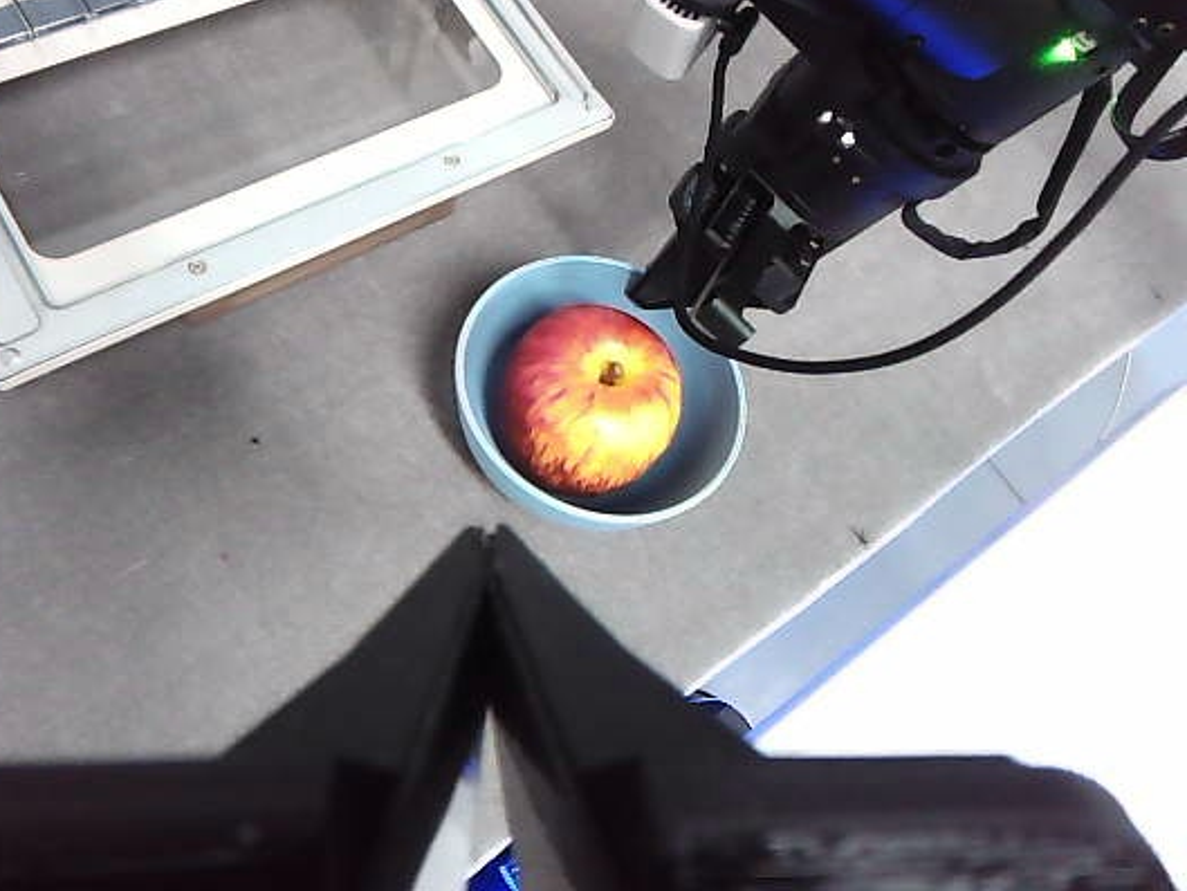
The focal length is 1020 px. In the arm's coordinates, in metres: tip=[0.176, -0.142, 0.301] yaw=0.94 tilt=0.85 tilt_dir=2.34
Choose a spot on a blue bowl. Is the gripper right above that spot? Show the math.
Blue bowl: at (701, 454)
Going straight down, the gripper lands at: (345, 788)
Gap right in the picture ≈ 0.136 m
Gap up in the picture ≈ 0.123 m
Picture right, in the arm's axes = (cos(yaw), sin(yaw)) = (cos(0.94), sin(0.94)) = (0.590, 0.808)
Picture up, in the arm's axes = (-sin(yaw), cos(yaw)) = (-0.808, 0.590)
Move = gap right × picture right + gap up × picture up = 0.136 × (0.590, 0.808) + 0.123 × (-0.808, 0.590) = (-0.019, 0.182) m
Goal = tip + move = (0.176, -0.142) + (-0.019, 0.182) = (0.157, 0.040) m
Distance to move = √((-0.019)² + 0.182²) = 0.183 m
Lined up (within 0.02 m)? 0.183 ≥ 0.02, so no
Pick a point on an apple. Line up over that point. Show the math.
Apple: at (591, 402)
Going straight down, the gripper lands at: (345, 788)
Gap right in the picture ≈ 0.084 m
Gap up in the picture ≈ 0.133 m
Picture right, in the arm's axes = (cos(yaw), sin(yaw)) = (cos(0.94), sin(0.94)) = (0.590, 0.808)
Picture up, in the arm's axes = (-sin(yaw), cos(yaw)) = (-0.808, 0.590)
Move = gap right × picture right + gap up × picture up = 0.084 × (0.590, 0.808) + 0.133 × (-0.808, 0.590) = (-0.058, 0.146) m
Goal = tip + move = (0.176, -0.142) + (-0.058, 0.146) = (0.118, 0.004) m
Distance to move = √((-0.058)² + 0.146²) = 0.157 m
Lined up to begin with (within 0.02 m)? 0.157 ≥ 0.02, so no
